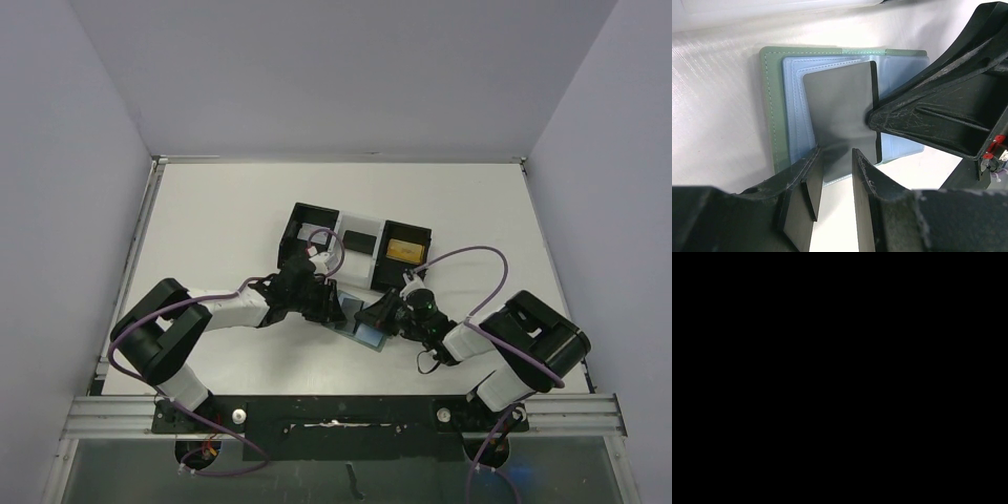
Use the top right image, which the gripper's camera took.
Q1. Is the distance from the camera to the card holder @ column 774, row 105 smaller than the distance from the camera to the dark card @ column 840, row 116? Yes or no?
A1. Yes

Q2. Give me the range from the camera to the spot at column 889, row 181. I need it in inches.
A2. Around 3.3 in

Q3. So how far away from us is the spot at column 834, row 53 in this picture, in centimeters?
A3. Around 14.8 cm

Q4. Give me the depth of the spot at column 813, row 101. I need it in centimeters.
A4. Around 14.0 cm

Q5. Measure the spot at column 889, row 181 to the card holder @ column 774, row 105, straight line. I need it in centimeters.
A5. Around 8.6 cm

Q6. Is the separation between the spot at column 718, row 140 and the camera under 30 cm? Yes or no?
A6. Yes

